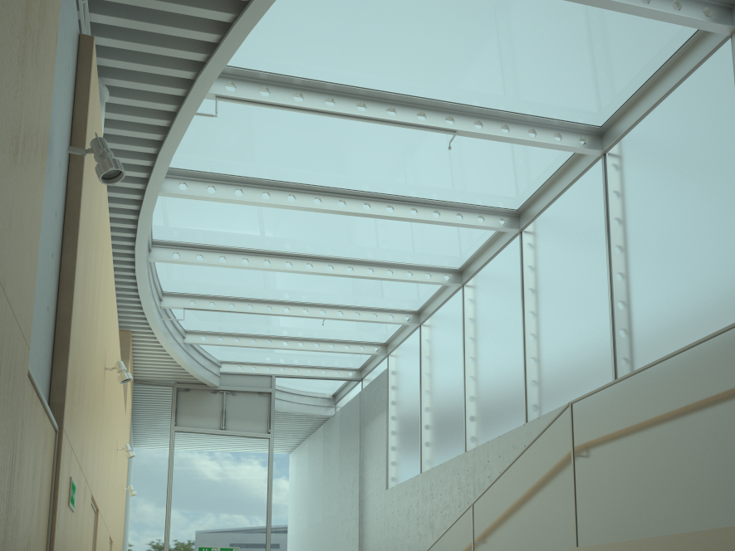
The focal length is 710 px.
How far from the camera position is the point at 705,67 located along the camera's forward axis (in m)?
6.86

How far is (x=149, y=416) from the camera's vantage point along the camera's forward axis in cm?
1374

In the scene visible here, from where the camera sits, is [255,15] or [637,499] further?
[255,15]

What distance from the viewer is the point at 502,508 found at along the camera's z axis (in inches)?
214

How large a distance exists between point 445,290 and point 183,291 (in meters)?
4.09

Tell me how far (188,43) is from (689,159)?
168 inches

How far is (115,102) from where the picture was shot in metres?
6.45

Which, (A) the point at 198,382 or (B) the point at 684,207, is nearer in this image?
(B) the point at 684,207

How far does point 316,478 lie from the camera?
14198mm

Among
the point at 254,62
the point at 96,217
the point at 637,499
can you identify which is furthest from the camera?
the point at 254,62

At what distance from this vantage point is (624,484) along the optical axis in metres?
4.12

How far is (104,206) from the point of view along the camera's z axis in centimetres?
513

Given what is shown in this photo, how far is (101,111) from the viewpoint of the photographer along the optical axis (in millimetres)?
6039

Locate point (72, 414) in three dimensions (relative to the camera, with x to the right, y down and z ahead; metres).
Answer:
(-1.51, 0.68, 3.56)

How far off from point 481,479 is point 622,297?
10.8 feet

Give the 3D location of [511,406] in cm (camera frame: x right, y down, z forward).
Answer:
(182, 160, 889)

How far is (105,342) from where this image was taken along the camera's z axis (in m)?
5.77

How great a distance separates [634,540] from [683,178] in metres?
3.88

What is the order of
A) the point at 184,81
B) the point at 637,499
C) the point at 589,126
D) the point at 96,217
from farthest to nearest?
the point at 589,126 → the point at 184,81 → the point at 96,217 → the point at 637,499

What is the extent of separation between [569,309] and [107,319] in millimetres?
4873

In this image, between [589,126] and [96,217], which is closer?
[96,217]

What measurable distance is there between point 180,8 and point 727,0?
170 inches

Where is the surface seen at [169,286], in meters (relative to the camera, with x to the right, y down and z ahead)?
(-3.01, 0.18, 11.11)
